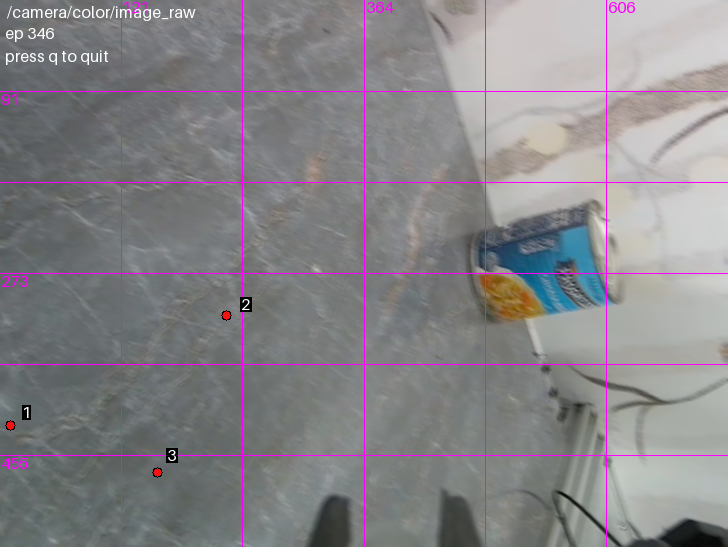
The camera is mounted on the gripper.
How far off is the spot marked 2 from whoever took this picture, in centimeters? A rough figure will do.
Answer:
26
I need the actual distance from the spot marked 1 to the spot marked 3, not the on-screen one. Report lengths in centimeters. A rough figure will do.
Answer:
6
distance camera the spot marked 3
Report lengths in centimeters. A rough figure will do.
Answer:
22
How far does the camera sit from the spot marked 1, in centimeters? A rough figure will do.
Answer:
19
